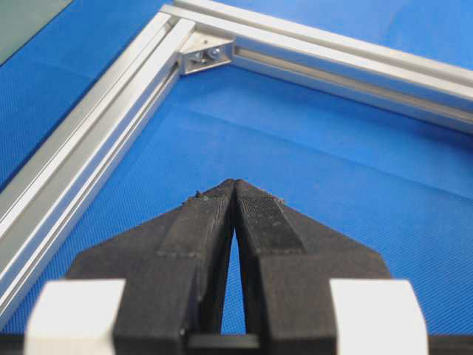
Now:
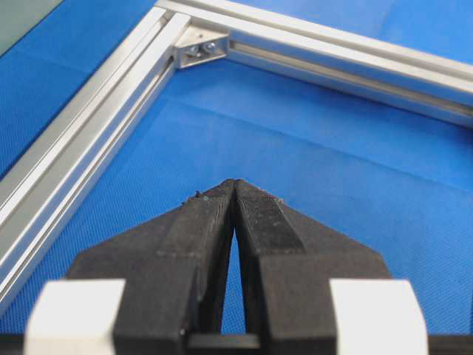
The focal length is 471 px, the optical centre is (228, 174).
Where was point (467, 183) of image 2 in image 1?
[469, 190]
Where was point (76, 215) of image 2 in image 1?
[81, 220]
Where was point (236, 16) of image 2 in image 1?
[240, 22]
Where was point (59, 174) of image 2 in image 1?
[65, 180]
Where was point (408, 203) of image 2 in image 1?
[410, 209]
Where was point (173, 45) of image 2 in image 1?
[178, 51]
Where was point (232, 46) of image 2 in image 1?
[237, 53]
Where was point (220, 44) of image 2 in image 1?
[225, 50]
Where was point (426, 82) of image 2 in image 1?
[428, 89]
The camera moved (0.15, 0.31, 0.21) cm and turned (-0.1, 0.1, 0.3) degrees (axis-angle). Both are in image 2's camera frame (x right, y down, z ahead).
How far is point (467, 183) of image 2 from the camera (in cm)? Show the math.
In image 1: (469, 190)
Lens distortion: small
With the camera's turn undone = (469, 190) rotated by (0.1, -0.1, -0.3) degrees = (468, 188)
Parallax in y = 188 - 183 = 5 px, too small to triangulate
Estimated depth ≈ 27.8 cm
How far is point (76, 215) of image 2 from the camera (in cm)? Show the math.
In image 1: (81, 220)
Lens distortion: small
With the camera's turn undone = (81, 220) rotated by (0.1, -0.1, -0.3) degrees = (80, 220)
Parallax in y = 220 - 215 = 5 px, too small to triangulate
Estimated depth ≈ 25.2 cm
